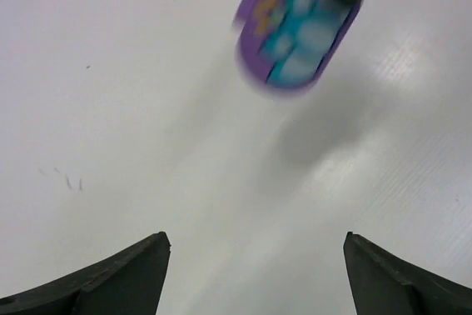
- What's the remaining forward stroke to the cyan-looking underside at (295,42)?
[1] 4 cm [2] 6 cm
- [2]
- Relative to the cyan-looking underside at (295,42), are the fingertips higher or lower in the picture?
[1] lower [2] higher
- [1]
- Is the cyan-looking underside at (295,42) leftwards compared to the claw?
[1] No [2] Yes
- [1]
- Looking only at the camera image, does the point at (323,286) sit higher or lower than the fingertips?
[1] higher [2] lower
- [2]
